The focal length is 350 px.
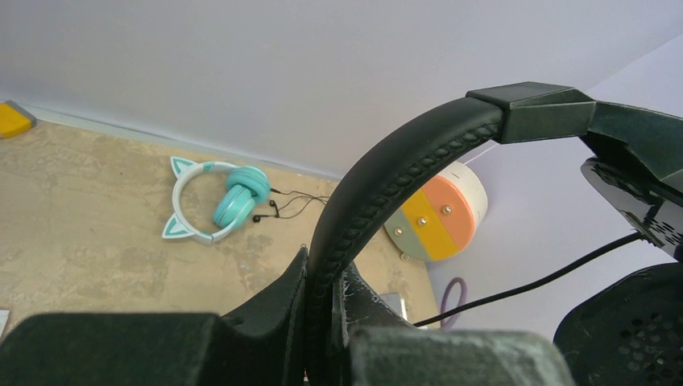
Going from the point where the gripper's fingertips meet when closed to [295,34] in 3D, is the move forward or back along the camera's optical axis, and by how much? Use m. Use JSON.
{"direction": "forward", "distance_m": 0.414}

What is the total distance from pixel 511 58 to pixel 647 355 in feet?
2.264

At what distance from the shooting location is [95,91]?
0.579 m

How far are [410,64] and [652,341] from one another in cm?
61.0

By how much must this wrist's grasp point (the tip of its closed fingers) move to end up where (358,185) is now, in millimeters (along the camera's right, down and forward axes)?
(11, -28, -52)

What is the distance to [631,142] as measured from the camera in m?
0.096

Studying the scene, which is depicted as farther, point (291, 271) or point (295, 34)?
point (295, 34)

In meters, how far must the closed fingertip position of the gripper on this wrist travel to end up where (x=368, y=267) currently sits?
0.762

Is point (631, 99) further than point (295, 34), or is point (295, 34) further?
point (631, 99)

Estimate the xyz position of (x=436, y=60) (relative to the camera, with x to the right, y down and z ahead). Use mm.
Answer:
(173, -263, 667)

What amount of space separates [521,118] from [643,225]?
0.262 ft

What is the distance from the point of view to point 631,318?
0.149 m

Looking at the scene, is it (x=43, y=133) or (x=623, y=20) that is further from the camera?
(x=623, y=20)

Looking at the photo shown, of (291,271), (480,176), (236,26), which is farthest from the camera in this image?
(480,176)

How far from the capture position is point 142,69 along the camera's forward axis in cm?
56.1

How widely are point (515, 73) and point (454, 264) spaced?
0.546 metres

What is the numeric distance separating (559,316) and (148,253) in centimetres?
87.1

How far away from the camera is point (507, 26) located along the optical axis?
0.629 m

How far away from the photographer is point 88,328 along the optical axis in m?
0.034

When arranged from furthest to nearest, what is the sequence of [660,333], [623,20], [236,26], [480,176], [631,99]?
1. [480,176]
2. [631,99]
3. [623,20]
4. [236,26]
5. [660,333]

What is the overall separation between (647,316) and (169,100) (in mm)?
700

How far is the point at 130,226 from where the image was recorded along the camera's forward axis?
57.8 centimetres

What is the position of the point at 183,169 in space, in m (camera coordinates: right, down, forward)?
(-0.313, -0.052, 0.659)

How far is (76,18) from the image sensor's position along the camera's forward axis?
1.556ft

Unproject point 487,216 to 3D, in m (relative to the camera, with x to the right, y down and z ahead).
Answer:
(0.394, 0.057, 0.965)

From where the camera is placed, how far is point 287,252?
0.755 meters

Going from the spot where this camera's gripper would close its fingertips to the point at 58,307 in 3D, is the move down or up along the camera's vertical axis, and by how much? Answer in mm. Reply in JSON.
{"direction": "down", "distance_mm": 130}
